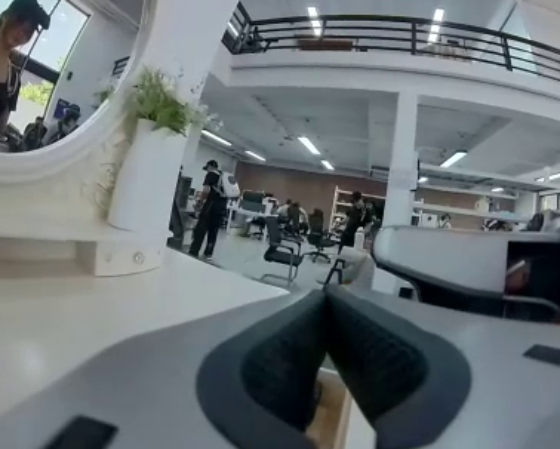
camera depth of the spot at pixel 163,263 (meters) = 0.58
the spot at pixel 255,177 distance to camera (meters) = 5.17
the spot at pixel 522,125 or the spot at pixel 166,111 in front = spot at pixel 166,111
the spot at pixel 295,94 z-depth (meters) = 2.53
the spot at pixel 267,48 vs the spot at pixel 197,30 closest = spot at pixel 197,30
distance between the spot at pixel 166,111 and the spot at pixel 163,263 (meters) = 0.37
